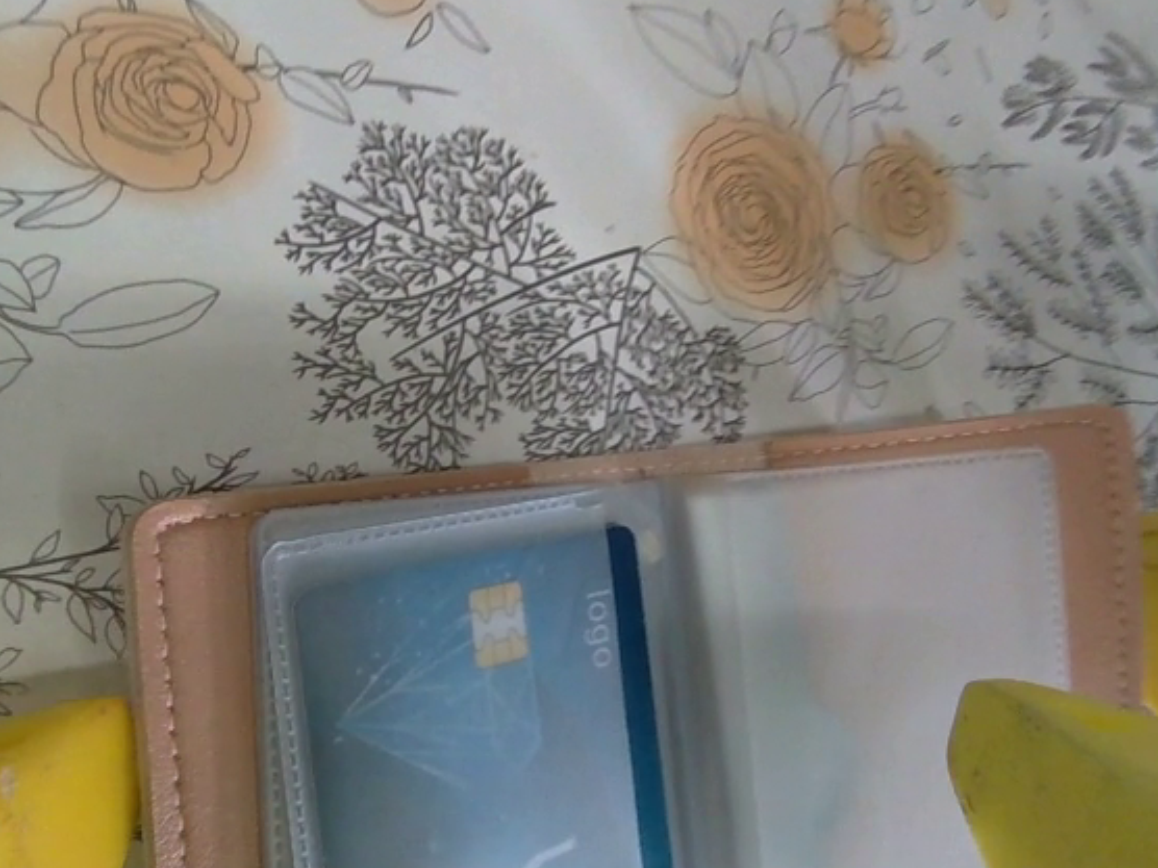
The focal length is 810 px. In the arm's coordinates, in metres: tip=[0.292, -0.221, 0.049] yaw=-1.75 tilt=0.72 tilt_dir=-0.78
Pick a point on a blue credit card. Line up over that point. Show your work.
Blue credit card: at (461, 746)
Spot straight below the gripper: (478, 700)
Gap right in the image ≈ -0.002 m
Gap up in the image ≈ -0.006 m
Image right, in the arm's axes = (cos(yaw), sin(yaw)) = (cos(-1.75), sin(-1.75)) = (-0.178, -0.984)
Image up, in the arm's axes = (-sin(yaw), cos(yaw)) = (0.984, -0.178)
Move = gap right × image right + gap up × image up = -0.002 × (-0.178, -0.984) + (-0.006) × (0.984, -0.178) = (-0.006, 0.003) m
Target = tip + move = (0.292, -0.221) + (-0.006, 0.003) = (0.286, -0.218) m
Distance to move = √((-0.006)² + 0.003²) = 0.007 m
Lined up to begin with (within 0.02 m)? 0.007 < 0.02, so yes
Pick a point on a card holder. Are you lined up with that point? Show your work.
Card holder: at (190, 725)
Spot straight below the gripper: (478, 700)
Gap right in the image ≈ -0.036 m
Gap up in the image ≈ -0.001 m
Image right, in the arm's axes = (cos(yaw), sin(yaw)) = (cos(-1.75), sin(-1.75)) = (-0.178, -0.984)
Image up, in the arm's axes = (-sin(yaw), cos(yaw)) = (0.984, -0.178)
Move = gap right × image right + gap up × image up = -0.036 × (-0.178, -0.984) + (-0.001) × (0.984, -0.178) = (0.005, 0.036) m
Target = tip + move = (0.292, -0.221) + (0.005, 0.036) = (0.297, -0.185) m
Distance to move = √(0.005² + 0.036²) = 0.036 m
Lined up (within 0.02 m)? 0.036 ≥ 0.02, so no
